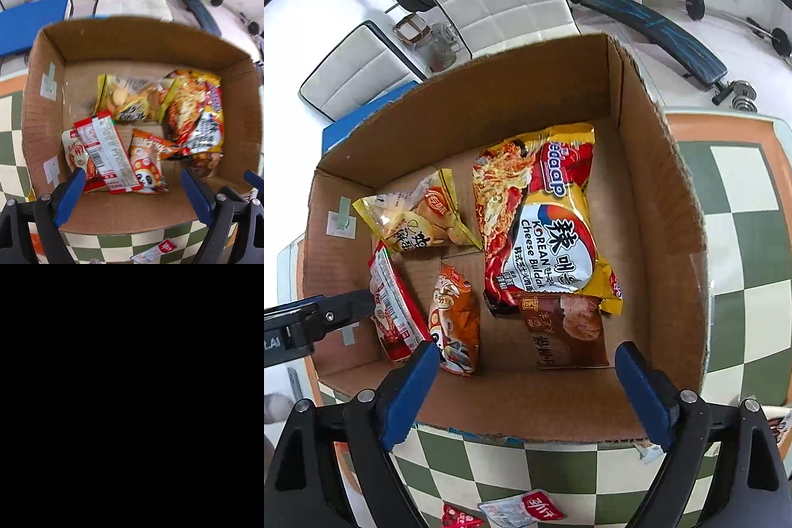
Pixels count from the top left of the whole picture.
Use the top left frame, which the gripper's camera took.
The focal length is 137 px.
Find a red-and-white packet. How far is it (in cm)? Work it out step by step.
Pixel: (109, 153)
Edge pixels: (93, 162), (124, 148)
Apparent size = √((124 − 93)² + (162 − 148)²) = 34 px
True size ≈ 5.1 cm
Depth = focal length × true size / apparent size = 137 × 5.1 / 34 = 20.5 cm
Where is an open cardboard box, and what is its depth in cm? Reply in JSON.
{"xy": [42, 117], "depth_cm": 14.4}
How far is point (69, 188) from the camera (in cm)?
8.1
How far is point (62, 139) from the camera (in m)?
0.202
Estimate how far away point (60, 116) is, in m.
0.199
